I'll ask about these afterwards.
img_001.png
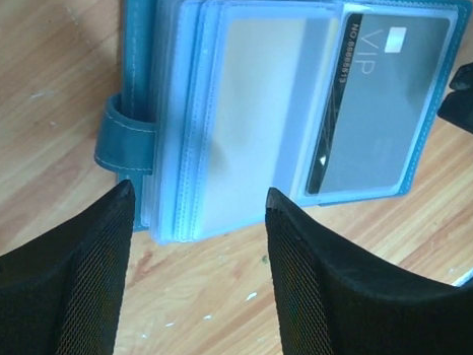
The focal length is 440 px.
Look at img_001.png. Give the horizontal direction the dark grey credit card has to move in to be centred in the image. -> Left.
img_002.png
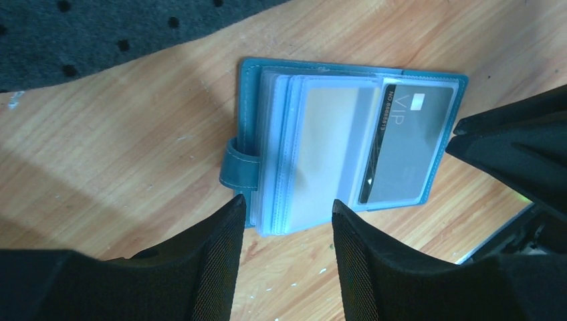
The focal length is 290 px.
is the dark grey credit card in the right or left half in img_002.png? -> Right.
